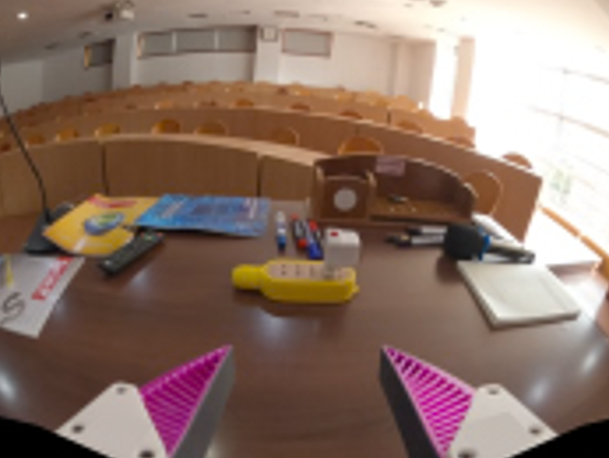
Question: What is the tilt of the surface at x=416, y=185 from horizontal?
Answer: roughly 88°

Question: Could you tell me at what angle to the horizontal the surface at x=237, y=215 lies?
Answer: roughly 2°

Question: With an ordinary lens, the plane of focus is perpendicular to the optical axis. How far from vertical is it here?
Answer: roughly 27°

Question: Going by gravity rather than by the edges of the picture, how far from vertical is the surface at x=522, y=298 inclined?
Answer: roughly 88°

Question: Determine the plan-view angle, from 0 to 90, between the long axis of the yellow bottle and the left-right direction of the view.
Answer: roughly 2°

